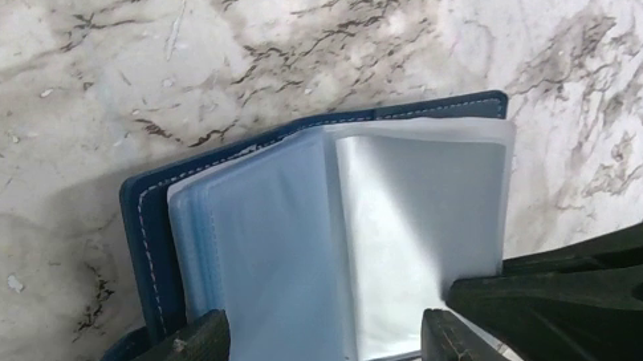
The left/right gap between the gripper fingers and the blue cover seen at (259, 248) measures 1.9 centimetres left.
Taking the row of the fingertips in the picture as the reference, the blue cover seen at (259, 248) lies above it.
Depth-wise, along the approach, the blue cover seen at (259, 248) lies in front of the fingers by 2.3 centimetres.
